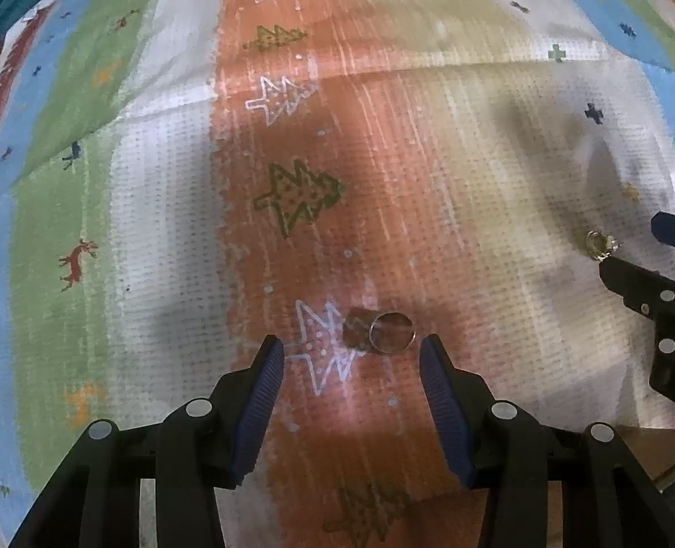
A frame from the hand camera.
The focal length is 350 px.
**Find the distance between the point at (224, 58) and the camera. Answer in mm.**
That's 184 millimeters.

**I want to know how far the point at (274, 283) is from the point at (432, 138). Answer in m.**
I get 0.105 meters.

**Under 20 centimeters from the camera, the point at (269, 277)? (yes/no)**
yes

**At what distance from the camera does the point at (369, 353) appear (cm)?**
Estimated at 14.1 centimeters.

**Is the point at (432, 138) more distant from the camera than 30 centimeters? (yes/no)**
no

